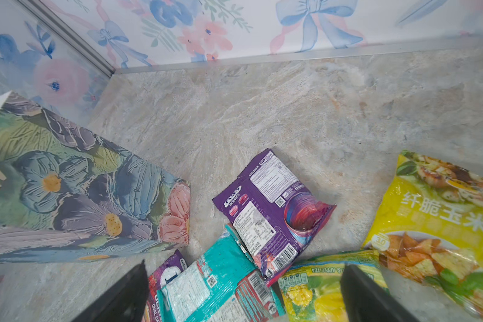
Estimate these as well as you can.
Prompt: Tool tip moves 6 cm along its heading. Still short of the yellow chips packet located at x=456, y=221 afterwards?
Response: Yes

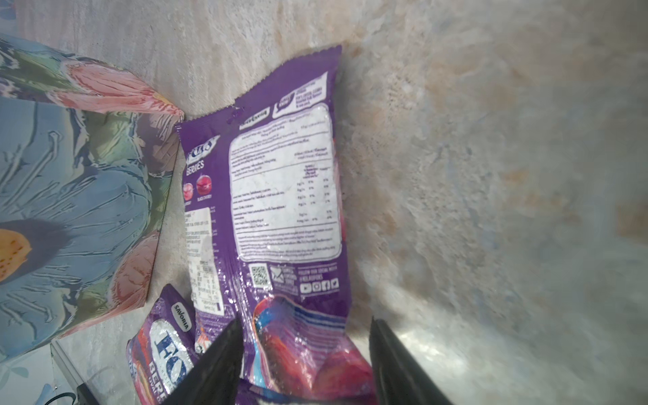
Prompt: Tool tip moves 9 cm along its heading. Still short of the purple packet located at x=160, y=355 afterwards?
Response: No

